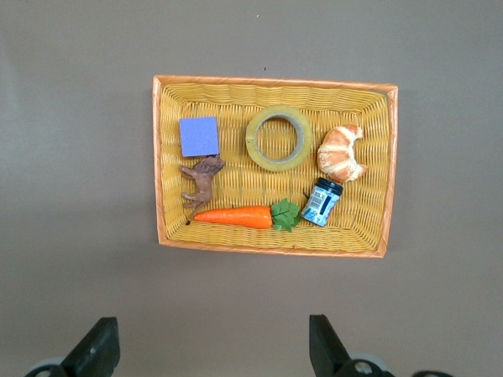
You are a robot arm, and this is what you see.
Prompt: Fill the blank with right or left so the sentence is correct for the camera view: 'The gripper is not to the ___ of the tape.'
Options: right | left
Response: right

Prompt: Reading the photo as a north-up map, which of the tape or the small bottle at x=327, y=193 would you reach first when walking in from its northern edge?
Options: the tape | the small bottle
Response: the tape

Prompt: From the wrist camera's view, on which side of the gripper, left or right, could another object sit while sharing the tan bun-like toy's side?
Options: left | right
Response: right

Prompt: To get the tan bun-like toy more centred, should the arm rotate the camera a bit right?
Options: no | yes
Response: yes

